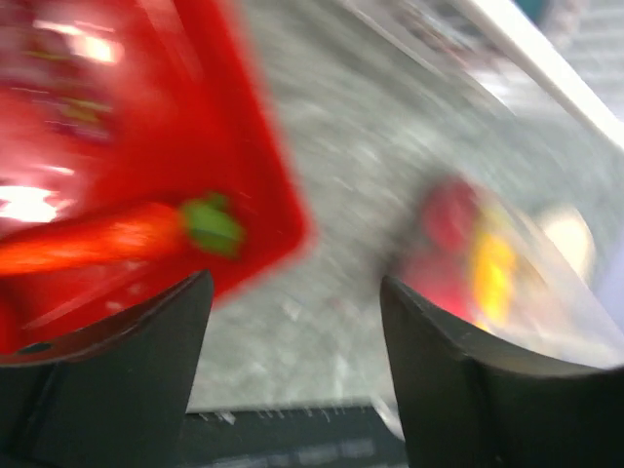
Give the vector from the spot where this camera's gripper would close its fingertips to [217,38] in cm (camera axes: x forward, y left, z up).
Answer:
(6.9, 4.8, 13.2)

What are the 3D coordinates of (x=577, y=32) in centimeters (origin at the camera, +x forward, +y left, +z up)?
(44.8, -31.6, 24.2)

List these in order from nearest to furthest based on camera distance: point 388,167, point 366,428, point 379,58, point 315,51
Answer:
point 315,51 < point 379,58 < point 388,167 < point 366,428

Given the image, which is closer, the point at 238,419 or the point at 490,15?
the point at 490,15

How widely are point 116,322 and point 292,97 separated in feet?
0.873

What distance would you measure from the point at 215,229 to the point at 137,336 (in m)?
0.196

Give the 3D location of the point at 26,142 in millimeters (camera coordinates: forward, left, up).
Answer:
(242, 182, 60)

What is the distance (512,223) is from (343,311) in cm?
19.8

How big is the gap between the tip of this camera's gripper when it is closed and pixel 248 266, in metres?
0.127

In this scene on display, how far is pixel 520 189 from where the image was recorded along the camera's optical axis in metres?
0.494

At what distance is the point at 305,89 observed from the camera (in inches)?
12.64

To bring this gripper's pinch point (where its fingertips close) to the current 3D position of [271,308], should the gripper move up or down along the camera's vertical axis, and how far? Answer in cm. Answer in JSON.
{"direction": "down", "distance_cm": 5.3}

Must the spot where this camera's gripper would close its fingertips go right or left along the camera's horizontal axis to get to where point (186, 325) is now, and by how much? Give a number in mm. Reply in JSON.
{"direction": "left", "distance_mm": 34}

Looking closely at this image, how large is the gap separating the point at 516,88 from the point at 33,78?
1.113 feet

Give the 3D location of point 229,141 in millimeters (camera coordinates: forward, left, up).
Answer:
(293, 62, 73)

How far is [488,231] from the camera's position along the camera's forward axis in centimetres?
36.2

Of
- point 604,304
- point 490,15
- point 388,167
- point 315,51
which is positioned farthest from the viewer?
point 604,304

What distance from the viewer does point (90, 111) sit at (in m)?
0.236

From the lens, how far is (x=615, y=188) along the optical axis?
603 millimetres

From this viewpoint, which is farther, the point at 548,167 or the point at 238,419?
the point at 548,167

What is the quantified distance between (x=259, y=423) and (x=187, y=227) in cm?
25.6

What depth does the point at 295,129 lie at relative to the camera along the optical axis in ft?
1.078

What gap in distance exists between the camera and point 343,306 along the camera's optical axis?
41.9 cm

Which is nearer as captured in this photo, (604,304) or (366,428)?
(366,428)

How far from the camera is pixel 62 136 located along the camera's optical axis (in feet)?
0.820

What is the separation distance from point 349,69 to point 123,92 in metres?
0.185

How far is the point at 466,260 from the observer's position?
36.5 centimetres
